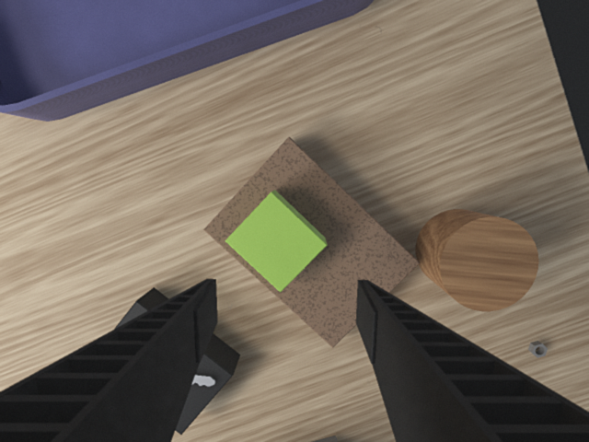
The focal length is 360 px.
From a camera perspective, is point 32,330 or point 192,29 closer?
point 192,29

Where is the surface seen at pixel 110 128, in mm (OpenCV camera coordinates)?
(-127, -64, 246)

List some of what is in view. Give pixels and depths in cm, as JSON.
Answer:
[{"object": "block", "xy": [277, 240], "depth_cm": 20.4}, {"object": "cylinder", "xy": [478, 258], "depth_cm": 20.5}, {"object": "nut", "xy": [541, 350], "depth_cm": 25.6}, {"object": "box", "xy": [339, 226], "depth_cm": 22.7}]

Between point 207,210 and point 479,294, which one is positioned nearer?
point 479,294

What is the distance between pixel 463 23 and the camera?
0.231 meters

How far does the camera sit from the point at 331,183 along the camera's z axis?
22.3cm

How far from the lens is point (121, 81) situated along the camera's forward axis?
21.7 centimetres

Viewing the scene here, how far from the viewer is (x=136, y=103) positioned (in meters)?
0.244

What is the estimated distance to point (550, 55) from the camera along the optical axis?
232 mm

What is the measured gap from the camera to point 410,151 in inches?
9.56

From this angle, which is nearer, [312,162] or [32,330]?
[312,162]

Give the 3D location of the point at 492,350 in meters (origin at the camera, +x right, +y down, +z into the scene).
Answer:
(0.145, 0.095, 0.260)

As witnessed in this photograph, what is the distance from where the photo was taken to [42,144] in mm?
249

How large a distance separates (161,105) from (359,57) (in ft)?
0.451

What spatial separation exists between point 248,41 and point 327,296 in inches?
6.65

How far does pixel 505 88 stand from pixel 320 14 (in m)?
0.132

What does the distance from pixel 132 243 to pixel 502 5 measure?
296 millimetres

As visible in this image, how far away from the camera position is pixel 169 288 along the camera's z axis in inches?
10.25
